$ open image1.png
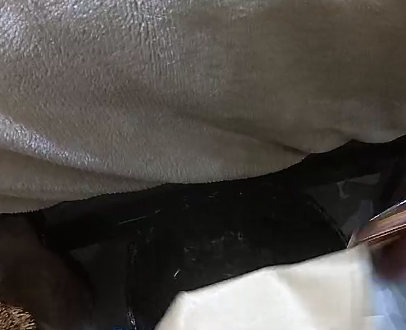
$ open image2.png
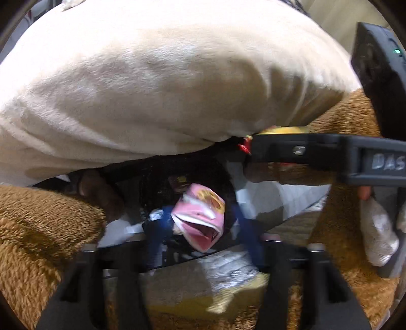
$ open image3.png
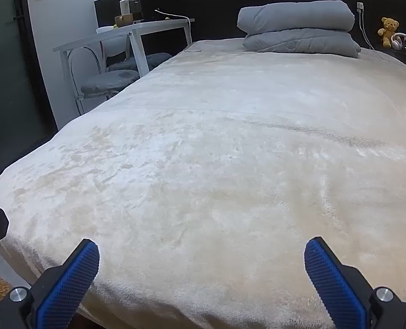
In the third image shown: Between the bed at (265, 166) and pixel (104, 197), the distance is 9 in.
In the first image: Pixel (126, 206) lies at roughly 19 in from the camera.
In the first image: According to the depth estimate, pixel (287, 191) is 17 in from the camera.
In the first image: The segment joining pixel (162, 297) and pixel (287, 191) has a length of 8 in.
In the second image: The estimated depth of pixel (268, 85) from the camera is 5 in.
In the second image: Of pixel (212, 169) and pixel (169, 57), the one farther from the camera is pixel (212, 169).
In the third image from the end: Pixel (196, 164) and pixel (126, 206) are 12 in apart.
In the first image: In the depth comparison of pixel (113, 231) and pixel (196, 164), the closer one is pixel (196, 164).
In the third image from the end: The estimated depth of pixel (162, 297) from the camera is 17 in.
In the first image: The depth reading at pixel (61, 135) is 6 in.
